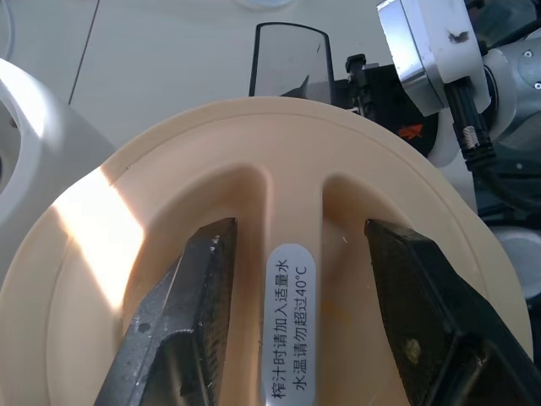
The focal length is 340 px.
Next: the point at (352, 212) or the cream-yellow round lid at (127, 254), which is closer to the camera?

The cream-yellow round lid at (127, 254)

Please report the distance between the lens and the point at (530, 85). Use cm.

Approx. 18.0 cm

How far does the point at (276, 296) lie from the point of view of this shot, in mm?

Approx. 81 mm

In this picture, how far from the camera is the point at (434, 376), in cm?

Approx. 6.4 cm

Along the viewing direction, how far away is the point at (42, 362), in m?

Approx. 0.078 m

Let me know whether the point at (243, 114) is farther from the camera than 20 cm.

No

